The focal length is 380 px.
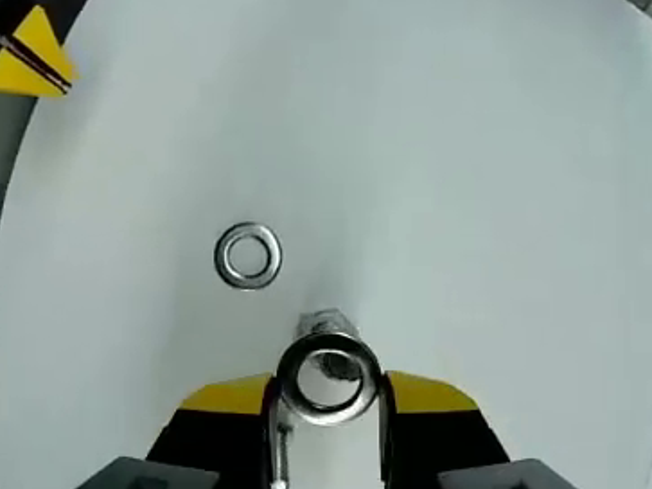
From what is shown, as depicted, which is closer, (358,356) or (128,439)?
(358,356)

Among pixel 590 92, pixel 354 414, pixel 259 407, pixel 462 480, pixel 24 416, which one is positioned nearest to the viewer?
pixel 462 480

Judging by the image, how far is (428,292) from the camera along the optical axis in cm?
21.1

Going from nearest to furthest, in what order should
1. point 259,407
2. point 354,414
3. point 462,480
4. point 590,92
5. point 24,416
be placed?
point 462,480 → point 259,407 → point 354,414 → point 24,416 → point 590,92

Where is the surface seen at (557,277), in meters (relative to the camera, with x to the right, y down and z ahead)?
(0.156, 0.026, 0.222)

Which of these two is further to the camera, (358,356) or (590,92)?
(590,92)

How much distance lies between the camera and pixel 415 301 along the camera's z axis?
209 mm

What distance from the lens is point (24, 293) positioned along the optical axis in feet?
0.595

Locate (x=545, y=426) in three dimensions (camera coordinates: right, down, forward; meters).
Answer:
(0.152, 0.130, 0.210)

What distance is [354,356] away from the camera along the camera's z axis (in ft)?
0.431

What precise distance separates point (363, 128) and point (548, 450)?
0.849 ft

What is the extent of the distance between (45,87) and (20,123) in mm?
87

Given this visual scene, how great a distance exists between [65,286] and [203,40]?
0.179m

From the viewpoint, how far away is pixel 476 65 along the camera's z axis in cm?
23.4

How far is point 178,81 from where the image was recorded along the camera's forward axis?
0.681 ft

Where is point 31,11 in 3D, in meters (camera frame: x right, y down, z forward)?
(-0.149, -0.114, 0.120)

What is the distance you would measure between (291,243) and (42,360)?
17.5cm

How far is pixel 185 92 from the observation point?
0.681 feet

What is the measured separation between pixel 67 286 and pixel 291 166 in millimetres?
153

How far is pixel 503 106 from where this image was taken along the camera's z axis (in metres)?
0.232

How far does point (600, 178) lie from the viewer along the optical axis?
237 millimetres

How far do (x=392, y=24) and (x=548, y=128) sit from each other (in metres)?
0.137
